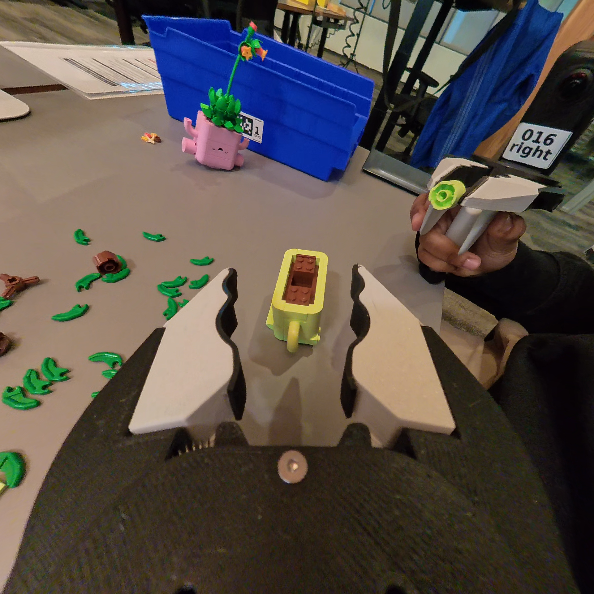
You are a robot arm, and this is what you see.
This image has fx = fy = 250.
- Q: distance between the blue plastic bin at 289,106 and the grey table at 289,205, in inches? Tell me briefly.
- roughly 5.1 inches
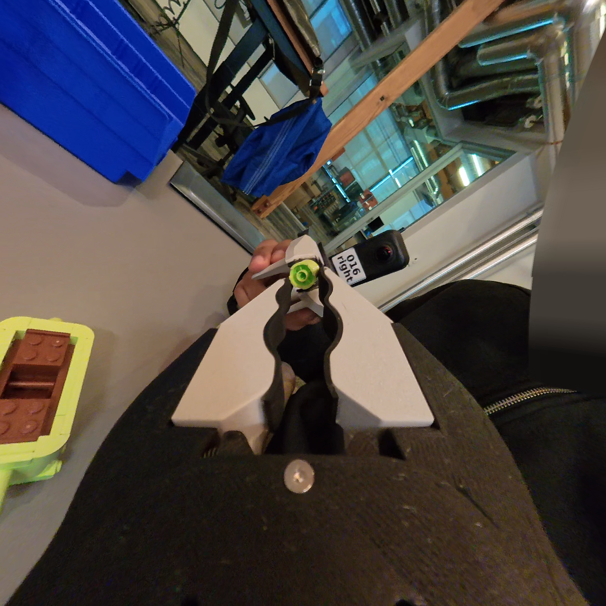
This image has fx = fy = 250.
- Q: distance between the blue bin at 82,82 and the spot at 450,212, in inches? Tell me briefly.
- roughly 125.8 inches
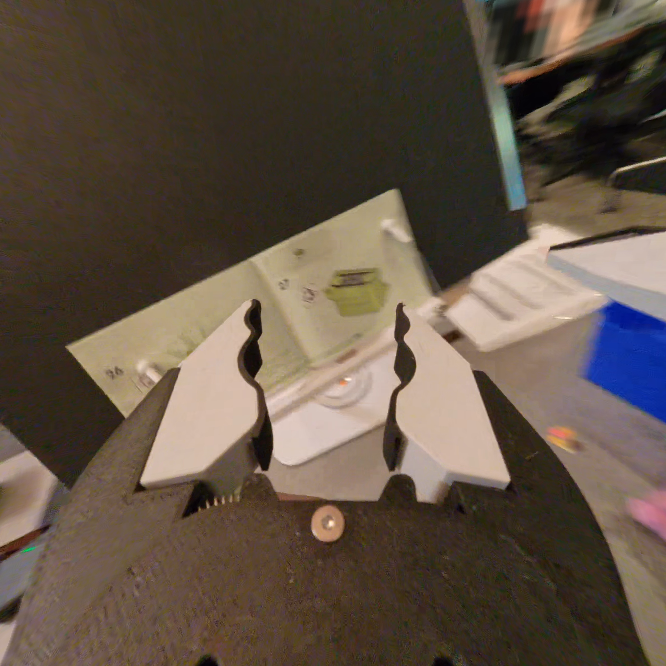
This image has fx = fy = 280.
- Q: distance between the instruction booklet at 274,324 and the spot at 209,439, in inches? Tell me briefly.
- roughly 6.4 inches
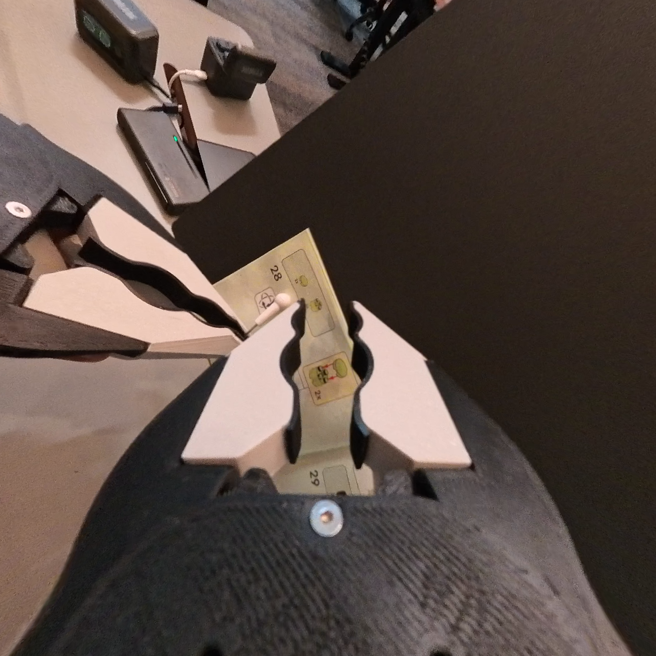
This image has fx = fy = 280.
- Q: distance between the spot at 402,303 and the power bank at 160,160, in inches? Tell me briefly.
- roughly 14.4 inches
